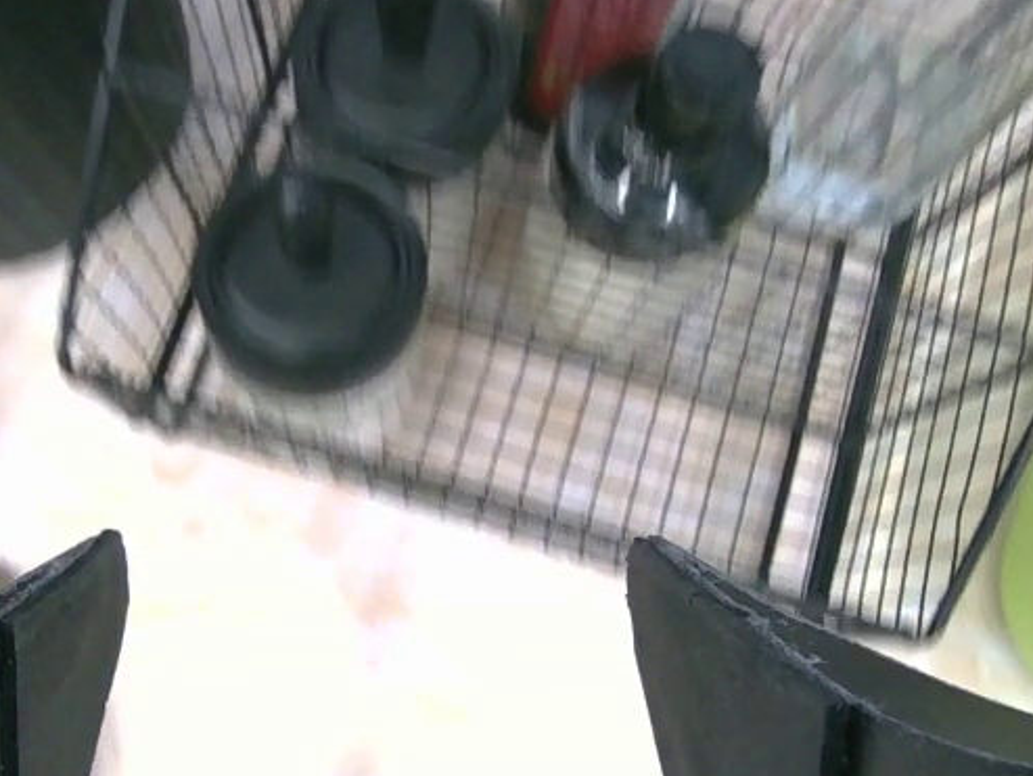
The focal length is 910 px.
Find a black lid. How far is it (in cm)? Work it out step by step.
Location: (310, 249)
Endpoints: (197, 278), (425, 278)
Size in the image = 425 - 197 = 228 px
True size ~ 5.8 cm
Distance = focal length * true size / size in the image = 910 * 5.8 / 228 = 23.1 cm
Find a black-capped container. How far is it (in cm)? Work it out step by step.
Location: (661, 132)
Endpoints: (554, 129), (729, 237)
Size in the image = sqrt((729 - 554)**2 + (237 - 129)**2) = 206 px
True size ~ 5.5 cm
Distance = focal length * true size / size in the image = 910 * 5.5 / 206 = 24.3 cm
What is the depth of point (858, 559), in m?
0.349
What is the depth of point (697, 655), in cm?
11.5
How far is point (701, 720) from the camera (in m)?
0.114
